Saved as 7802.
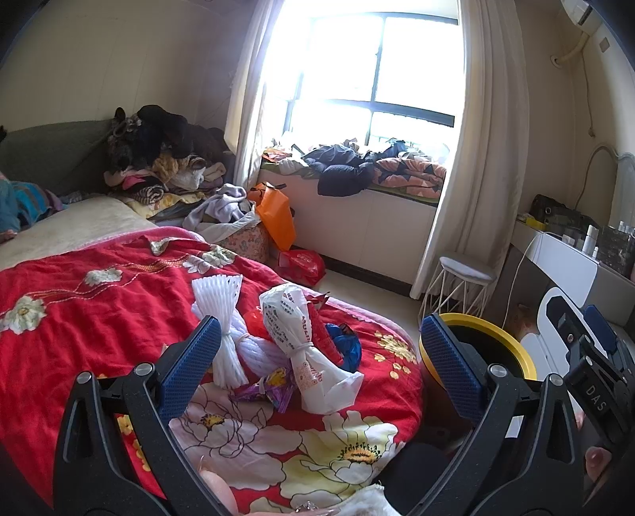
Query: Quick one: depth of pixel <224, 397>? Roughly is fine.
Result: approx. 0.2 meters
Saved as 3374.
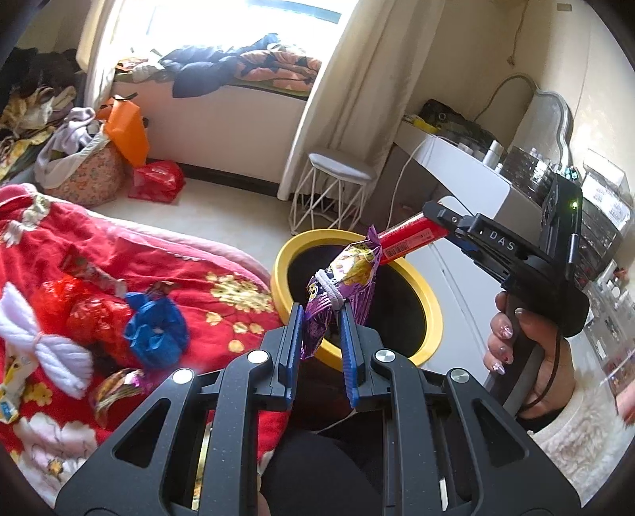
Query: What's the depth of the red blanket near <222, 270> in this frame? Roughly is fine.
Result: approx. 0.3 meters
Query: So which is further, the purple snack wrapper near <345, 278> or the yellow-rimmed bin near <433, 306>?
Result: the yellow-rimmed bin
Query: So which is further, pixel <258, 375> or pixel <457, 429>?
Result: pixel <258, 375>
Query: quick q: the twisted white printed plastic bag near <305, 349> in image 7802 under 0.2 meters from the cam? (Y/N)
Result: N
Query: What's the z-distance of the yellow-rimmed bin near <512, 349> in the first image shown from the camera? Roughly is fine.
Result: approx. 0.4 meters
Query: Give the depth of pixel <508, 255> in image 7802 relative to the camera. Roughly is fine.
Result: approx. 1.1 meters
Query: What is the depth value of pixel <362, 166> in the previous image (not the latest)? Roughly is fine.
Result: approx. 1.5 meters
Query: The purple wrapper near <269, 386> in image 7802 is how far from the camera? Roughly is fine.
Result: approx. 0.2 meters
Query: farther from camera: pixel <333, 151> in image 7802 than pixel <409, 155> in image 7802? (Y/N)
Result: Y
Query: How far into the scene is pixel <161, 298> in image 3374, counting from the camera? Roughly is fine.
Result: approx. 0.2 meters
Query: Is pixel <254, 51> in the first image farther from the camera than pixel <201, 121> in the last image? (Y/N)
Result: Y
